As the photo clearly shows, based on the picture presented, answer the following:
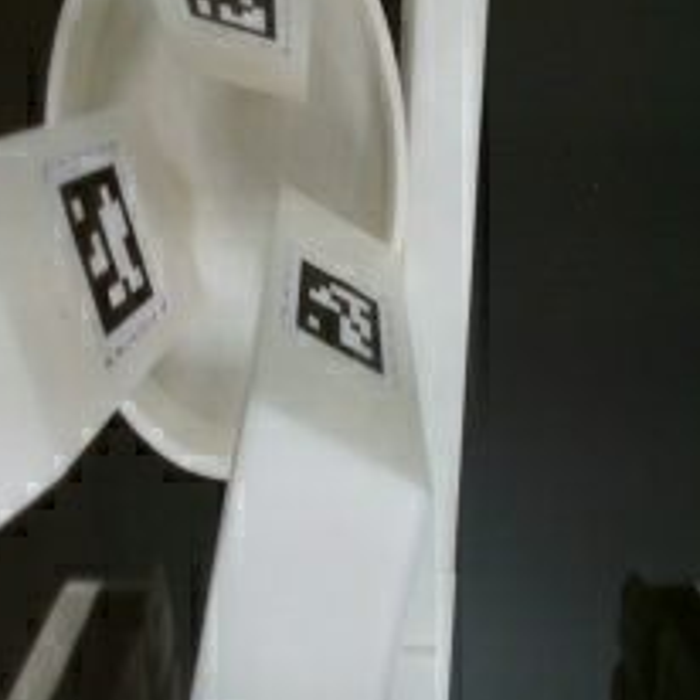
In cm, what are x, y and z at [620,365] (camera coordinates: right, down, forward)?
(10.0, 0.3, 19.8)

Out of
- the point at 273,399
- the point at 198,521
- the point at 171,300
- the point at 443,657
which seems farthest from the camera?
the point at 198,521

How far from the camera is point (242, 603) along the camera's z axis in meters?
0.098

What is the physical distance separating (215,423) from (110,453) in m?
0.043

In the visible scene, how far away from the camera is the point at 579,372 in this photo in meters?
0.198

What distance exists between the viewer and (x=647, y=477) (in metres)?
0.204

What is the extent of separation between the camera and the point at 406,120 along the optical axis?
0.522 feet

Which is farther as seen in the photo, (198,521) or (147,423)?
(198,521)

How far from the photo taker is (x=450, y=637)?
0.575 ft

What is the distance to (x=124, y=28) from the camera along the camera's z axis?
168 millimetres

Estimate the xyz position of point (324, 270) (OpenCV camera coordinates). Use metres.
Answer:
(-0.006, -0.011, 0.132)

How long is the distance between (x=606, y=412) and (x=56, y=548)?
20.2cm

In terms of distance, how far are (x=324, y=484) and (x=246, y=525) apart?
1.4 centimetres

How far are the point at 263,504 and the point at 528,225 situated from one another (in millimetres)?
129

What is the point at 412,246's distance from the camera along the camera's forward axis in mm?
160

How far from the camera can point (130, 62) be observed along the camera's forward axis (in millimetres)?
171

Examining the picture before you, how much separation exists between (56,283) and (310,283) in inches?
2.03

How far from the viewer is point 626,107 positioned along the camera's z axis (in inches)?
7.38

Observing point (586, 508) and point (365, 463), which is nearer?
point (365, 463)

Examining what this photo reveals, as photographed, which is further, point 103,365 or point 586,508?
point 586,508

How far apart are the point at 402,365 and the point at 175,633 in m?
0.124

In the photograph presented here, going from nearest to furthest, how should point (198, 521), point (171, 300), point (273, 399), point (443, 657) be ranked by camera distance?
point (273, 399) → point (171, 300) → point (443, 657) → point (198, 521)

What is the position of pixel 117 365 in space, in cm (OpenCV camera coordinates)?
(-5.0, 0.2, 11.7)
